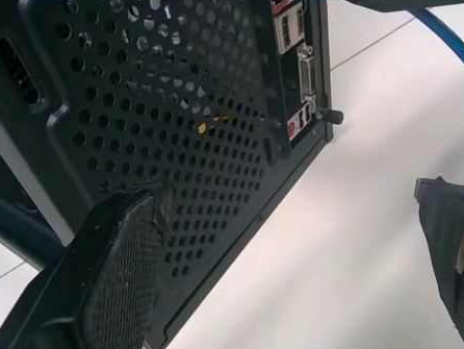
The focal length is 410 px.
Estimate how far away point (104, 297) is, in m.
0.064
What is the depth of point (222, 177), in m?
0.205
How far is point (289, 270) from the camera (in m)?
0.229
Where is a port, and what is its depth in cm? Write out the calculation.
Pixel: (289, 30)
Edge pixels: (288, 9), (290, 48)
Size in pixels = √((290 − 288)² + (48 − 9)²) = 39 px
Actual size ≈ 2.1 cm
Depth = focal length × actual size / size in pixels = 410 × 2.1 / 39 = 22.1 cm
